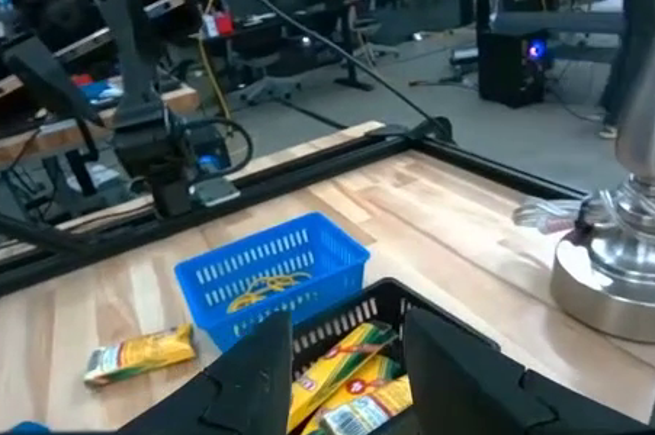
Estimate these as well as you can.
- If the gripper's lateral error is its position minus the yellow packet at pixel x=161, y=348's, with rightward positive in the camera view, is that error positive or negative?
= positive
- Would the yellow packet at pixel x=161, y=348 get closer to the centre if the camera's view shifted right?
= no
